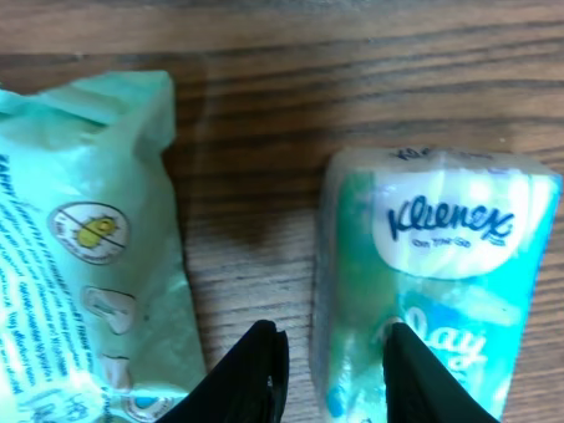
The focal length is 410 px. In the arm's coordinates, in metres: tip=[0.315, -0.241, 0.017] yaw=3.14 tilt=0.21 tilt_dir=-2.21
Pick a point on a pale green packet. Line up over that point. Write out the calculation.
Pale green packet: at (64, 336)
Going straight down, the gripper lands at: (325, 342)
Gap right in the image ≈ -0.056 m
Gap up in the image ≈ 0.007 m
Image right, in the arm's axes = (cos(yaw), sin(yaw)) = (cos(3.14), sin(3.14)) = (-1.000, 0.002)
Image up, in the arm's axes = (-sin(yaw), cos(yaw)) = (-0.002, -1.000)
Move = gap right × image right + gap up × image up = -0.056 × (-1.000, 0.002) + 0.007 × (-0.002, -1.000) = (0.056, -0.007) m
Goal = tip + move = (0.315, -0.241) + (0.056, -0.007) = (0.371, -0.248) m
Distance to move = √(0.056² + (-0.007)²) = 0.056 m
Lined up before moving (within 0.02 m)? 0.056 ≥ 0.02, so no
